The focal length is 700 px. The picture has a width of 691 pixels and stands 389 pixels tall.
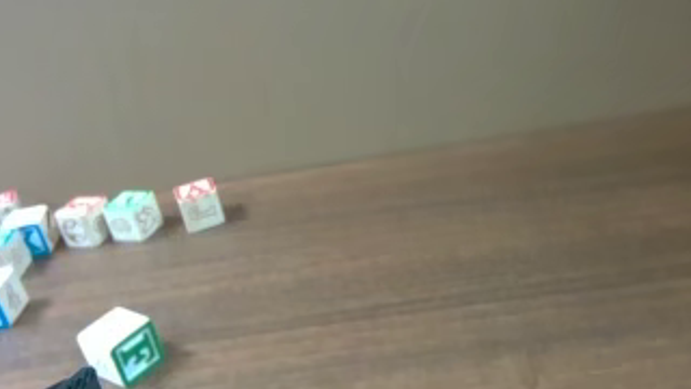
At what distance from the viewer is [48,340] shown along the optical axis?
0.481 meters

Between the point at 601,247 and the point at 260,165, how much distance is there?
32.1 centimetres

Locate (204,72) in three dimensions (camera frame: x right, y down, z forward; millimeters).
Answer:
(-116, -103, 604)

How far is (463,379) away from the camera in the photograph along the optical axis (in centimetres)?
36.4

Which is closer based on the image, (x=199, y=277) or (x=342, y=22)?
(x=199, y=277)

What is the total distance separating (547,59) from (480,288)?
252mm

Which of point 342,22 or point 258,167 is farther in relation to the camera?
point 258,167

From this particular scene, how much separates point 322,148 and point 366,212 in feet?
0.362

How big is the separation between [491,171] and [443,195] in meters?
0.049

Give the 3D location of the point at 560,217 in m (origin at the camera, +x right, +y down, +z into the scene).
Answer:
(0.152, 0.016, 0.480)

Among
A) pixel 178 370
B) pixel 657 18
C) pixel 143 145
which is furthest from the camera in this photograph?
pixel 143 145

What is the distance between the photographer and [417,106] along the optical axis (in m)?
0.612

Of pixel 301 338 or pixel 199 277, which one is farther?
pixel 199 277

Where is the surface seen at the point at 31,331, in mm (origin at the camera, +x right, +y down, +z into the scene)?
(-203, 89, 496)

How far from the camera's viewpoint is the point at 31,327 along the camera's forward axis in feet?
1.635

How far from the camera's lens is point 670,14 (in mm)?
564

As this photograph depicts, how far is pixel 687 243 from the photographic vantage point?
1.388 ft

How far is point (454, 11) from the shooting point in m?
0.571

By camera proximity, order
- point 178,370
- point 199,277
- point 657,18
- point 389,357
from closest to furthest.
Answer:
1. point 389,357
2. point 178,370
3. point 199,277
4. point 657,18

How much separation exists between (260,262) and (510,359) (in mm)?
209

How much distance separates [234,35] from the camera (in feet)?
1.933

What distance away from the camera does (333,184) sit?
59.8 cm

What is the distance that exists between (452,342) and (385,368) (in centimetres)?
4.0
